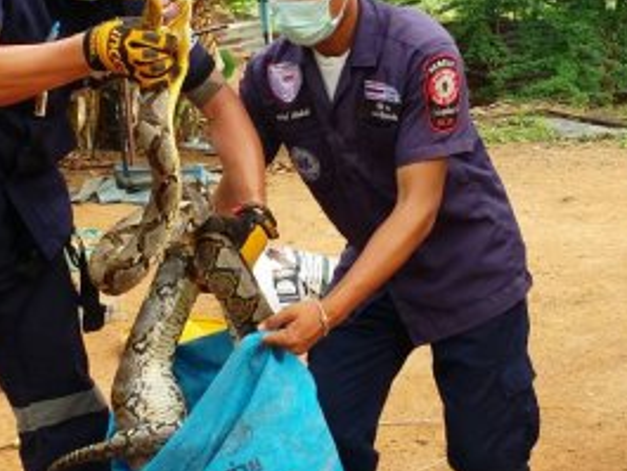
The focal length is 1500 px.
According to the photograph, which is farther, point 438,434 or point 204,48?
point 438,434

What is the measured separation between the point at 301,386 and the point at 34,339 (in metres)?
0.65

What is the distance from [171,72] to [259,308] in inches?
26.9

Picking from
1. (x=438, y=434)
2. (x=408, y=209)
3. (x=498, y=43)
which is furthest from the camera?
(x=498, y=43)

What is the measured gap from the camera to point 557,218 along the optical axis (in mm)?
9191

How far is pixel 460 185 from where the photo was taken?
338cm

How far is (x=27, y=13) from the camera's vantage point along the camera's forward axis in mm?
3085

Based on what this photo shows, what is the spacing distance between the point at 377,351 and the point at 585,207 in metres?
6.29

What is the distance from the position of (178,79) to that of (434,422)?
8.67ft

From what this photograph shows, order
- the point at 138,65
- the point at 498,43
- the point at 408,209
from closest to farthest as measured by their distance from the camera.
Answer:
the point at 138,65, the point at 408,209, the point at 498,43

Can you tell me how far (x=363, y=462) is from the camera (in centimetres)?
346

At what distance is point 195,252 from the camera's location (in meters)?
3.28

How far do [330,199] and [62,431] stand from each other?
0.81 metres

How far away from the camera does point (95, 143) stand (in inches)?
482

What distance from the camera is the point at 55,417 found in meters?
3.41

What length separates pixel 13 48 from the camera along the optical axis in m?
2.75

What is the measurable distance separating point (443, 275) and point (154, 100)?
76 cm

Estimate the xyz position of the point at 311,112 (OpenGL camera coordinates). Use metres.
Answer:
(-0.01, 0.28, -3.37)

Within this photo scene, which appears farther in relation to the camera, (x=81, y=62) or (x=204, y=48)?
(x=204, y=48)

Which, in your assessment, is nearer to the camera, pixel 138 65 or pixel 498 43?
pixel 138 65

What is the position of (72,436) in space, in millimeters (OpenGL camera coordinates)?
(-548, -456, -3425)

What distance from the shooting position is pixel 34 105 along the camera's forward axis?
3118mm

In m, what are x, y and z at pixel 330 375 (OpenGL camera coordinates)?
(0.04, -0.32, -3.44)
